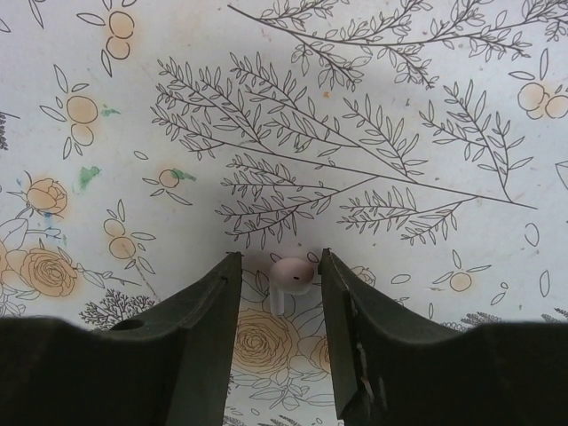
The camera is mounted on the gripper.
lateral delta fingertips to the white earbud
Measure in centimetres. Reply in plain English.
Best guess: 0.4 centimeters right.
